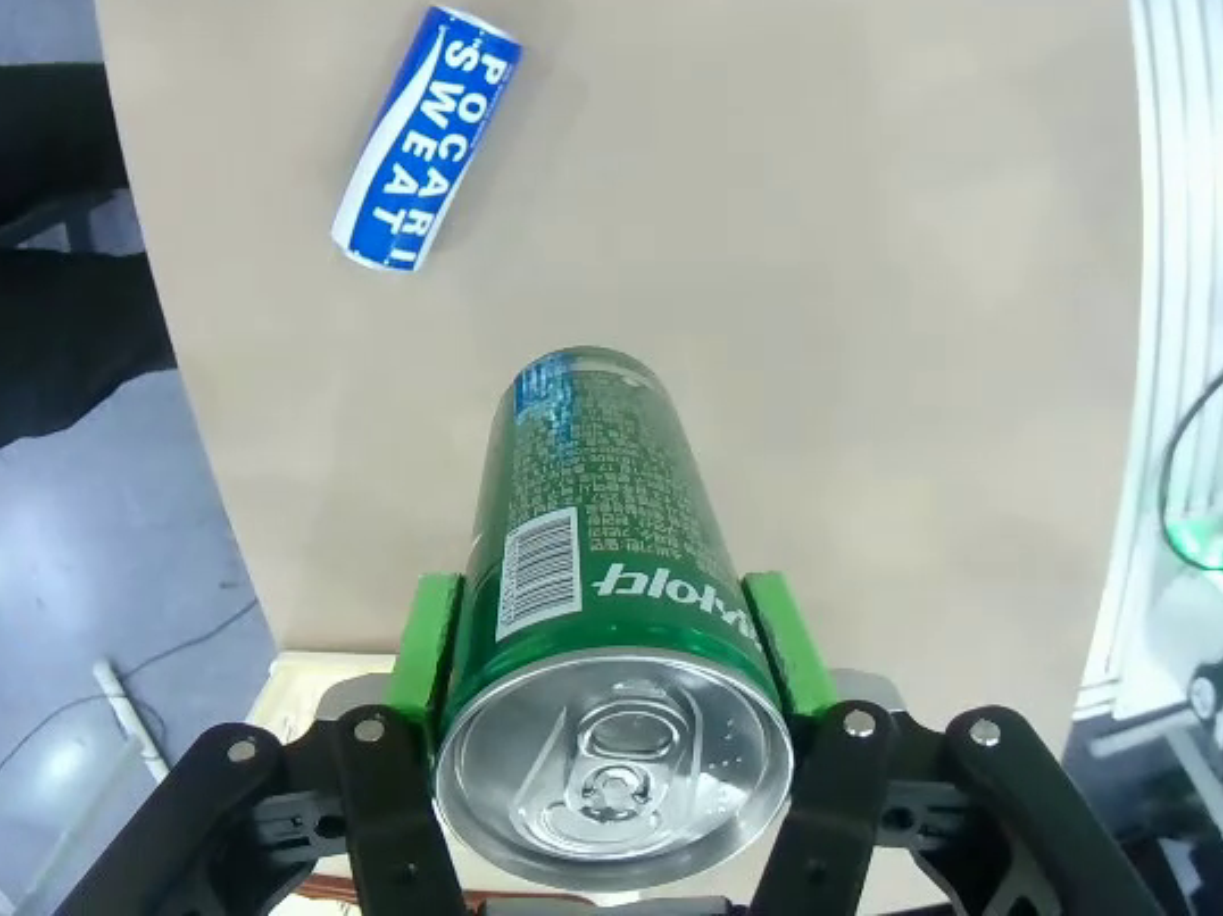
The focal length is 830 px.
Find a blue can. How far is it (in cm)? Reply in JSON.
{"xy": [458, 69], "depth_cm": 36.3}
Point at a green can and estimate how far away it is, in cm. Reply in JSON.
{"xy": [619, 751], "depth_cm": 10.6}
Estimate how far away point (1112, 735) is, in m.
1.527
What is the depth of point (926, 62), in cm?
37.8
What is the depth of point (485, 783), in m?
0.109
